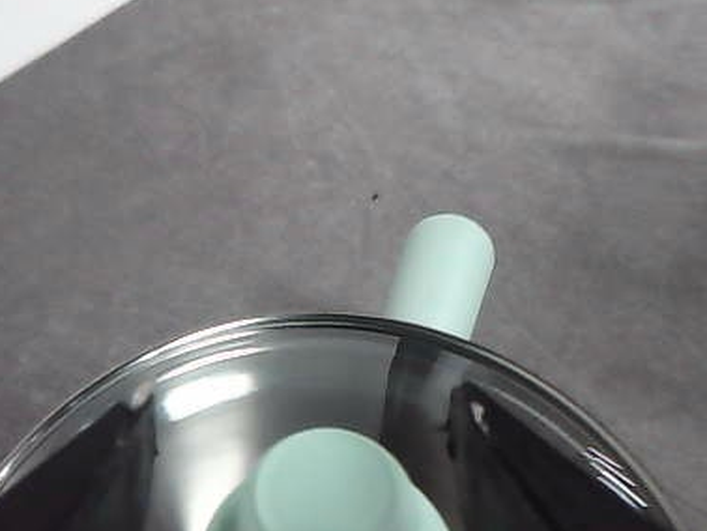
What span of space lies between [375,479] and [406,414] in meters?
0.07

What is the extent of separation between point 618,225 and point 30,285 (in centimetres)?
32.4

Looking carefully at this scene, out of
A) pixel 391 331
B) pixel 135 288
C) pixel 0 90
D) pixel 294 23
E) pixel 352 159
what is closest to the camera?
pixel 391 331

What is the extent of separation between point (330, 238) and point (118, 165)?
0.479 ft

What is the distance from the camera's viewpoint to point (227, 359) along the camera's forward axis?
232mm

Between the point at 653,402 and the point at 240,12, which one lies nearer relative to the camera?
the point at 653,402

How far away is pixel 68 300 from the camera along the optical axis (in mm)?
432

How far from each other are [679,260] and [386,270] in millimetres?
157

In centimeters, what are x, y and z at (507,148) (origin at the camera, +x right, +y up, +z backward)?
(9.7, 7.4, -54.0)

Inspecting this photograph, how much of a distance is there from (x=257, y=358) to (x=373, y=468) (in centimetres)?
8.7

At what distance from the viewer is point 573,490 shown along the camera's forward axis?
92 millimetres

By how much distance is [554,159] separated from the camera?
53.3cm

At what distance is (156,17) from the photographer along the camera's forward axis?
653mm

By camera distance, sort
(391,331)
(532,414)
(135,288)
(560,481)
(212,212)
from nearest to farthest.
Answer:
(560,481), (532,414), (391,331), (135,288), (212,212)

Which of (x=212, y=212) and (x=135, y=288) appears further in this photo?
(x=212, y=212)

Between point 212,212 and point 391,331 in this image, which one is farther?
point 212,212

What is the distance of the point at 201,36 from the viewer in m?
0.63

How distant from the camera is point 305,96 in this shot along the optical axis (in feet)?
1.89

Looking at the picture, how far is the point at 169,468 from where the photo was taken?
8.47 inches

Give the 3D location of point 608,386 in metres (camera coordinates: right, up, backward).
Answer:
(0.118, -0.055, -0.407)

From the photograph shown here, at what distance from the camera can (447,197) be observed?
1.649ft

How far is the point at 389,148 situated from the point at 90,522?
45.7cm

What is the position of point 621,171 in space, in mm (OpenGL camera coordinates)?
(162, 58, -525)
